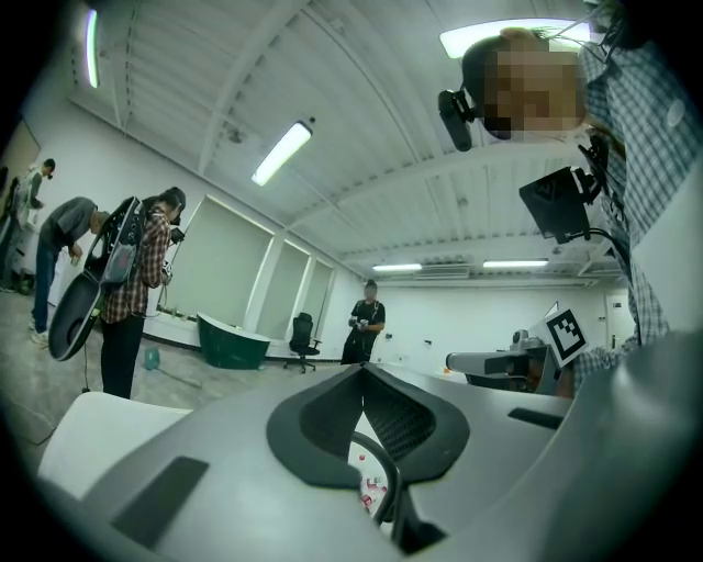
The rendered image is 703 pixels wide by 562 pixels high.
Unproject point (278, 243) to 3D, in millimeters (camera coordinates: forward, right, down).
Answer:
(3254, -1638, -789)

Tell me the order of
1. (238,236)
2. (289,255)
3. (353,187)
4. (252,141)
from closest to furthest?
(252,141)
(353,187)
(238,236)
(289,255)

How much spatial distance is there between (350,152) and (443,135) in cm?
103.6

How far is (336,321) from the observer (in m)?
4.303

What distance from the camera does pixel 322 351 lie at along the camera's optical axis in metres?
3.896

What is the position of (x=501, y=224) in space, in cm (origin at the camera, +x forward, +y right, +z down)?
(206.1, 230.2, -89.3)

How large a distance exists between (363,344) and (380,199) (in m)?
2.080

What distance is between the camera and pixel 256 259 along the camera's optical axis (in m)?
2.979

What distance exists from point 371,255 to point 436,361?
9.917ft

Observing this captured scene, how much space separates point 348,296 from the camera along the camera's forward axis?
467.4cm

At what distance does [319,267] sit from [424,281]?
8.847 feet

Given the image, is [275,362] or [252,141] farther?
[275,362]

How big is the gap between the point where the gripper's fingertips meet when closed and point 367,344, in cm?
215.6

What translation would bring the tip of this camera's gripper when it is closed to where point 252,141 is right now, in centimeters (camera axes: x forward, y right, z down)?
(120.4, -115.1, -158.7)

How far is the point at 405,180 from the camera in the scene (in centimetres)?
169.5

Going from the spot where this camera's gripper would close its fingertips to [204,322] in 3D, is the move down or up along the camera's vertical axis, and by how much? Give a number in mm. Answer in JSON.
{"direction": "down", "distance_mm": 516}

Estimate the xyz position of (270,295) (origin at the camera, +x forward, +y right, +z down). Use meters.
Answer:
(3.155, -1.746, 0.314)

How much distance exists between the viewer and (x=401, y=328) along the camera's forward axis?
14.051ft

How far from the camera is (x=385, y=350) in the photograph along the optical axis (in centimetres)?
433.8

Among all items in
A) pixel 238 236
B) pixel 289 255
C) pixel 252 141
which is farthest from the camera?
pixel 289 255

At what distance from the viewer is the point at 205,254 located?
2.240 meters

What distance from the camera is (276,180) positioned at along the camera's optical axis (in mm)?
2215

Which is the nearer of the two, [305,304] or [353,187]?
[353,187]

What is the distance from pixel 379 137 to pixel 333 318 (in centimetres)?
385.8

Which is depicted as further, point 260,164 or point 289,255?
point 289,255

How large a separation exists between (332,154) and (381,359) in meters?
4.646

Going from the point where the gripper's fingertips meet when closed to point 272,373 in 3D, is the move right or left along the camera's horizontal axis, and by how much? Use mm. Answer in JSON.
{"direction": "left", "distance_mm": 1362}
